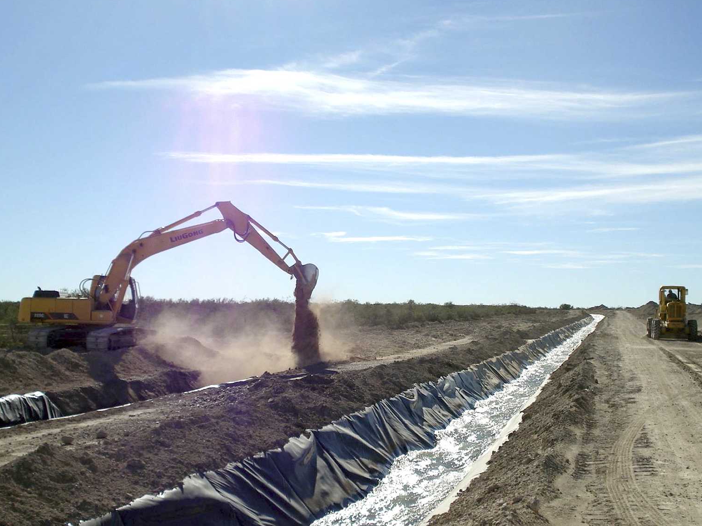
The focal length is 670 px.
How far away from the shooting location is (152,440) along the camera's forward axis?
381 inches

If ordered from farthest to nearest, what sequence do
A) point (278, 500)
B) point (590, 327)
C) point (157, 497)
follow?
point (590, 327)
point (278, 500)
point (157, 497)

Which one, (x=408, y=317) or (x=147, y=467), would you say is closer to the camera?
(x=147, y=467)

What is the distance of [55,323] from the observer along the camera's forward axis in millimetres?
19454

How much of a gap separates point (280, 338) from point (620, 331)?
27807mm

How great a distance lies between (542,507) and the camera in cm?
753

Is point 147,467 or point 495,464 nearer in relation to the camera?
point 147,467

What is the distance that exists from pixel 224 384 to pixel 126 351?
11.4 feet

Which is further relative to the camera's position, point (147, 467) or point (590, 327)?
point (590, 327)

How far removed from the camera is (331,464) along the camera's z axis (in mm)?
11002

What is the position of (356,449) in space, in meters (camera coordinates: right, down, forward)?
(0.10, 3.41, 12.14)

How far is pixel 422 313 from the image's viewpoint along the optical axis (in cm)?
5200

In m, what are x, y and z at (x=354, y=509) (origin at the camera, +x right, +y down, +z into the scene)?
(0.05, 3.80, 10.21)

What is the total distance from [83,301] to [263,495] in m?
12.4

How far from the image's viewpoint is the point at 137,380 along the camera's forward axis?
1787cm

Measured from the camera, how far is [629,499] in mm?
7780

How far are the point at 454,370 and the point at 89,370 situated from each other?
35.0 ft

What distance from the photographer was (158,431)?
10207 millimetres

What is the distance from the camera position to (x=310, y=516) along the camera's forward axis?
9472 mm

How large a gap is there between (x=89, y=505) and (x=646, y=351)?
2640 cm

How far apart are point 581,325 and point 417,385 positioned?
48058mm

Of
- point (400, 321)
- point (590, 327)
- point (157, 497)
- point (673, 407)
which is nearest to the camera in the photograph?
point (157, 497)

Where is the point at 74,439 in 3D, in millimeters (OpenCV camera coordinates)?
(-4519, 2888, 11007)
